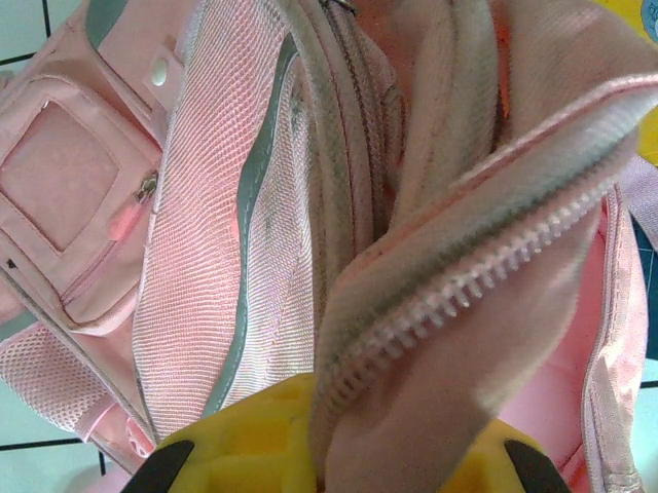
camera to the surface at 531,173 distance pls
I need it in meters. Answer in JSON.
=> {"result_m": 0.060}
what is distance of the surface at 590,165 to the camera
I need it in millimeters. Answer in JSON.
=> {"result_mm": 60}
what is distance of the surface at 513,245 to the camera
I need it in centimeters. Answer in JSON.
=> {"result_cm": 5.9}
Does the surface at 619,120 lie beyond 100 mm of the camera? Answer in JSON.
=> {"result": false}
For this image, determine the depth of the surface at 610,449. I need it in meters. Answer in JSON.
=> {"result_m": 0.195}
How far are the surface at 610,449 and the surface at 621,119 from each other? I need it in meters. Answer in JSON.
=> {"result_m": 0.201}
